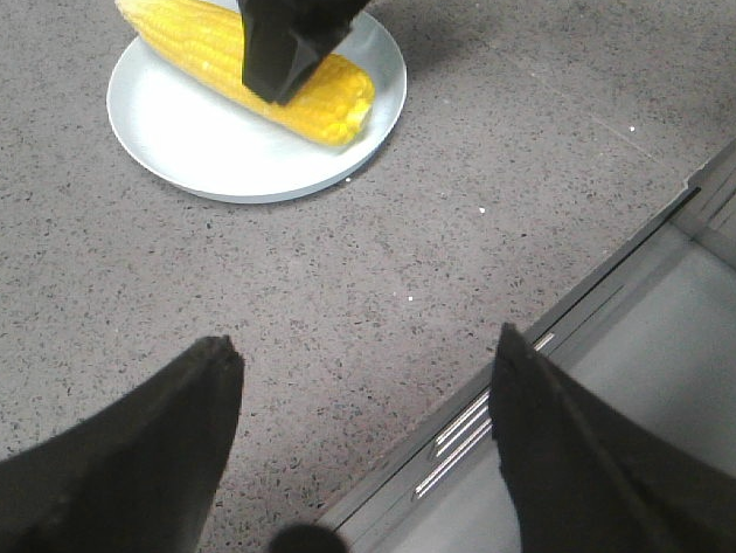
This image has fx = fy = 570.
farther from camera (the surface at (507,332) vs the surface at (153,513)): the surface at (507,332)
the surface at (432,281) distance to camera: 30.6 centimetres
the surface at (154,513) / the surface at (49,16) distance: 44.6 centimetres
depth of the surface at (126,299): 30.0 centimetres
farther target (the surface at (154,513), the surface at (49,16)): the surface at (49,16)
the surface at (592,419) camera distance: 8.6 centimetres
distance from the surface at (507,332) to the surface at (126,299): 23.6 centimetres
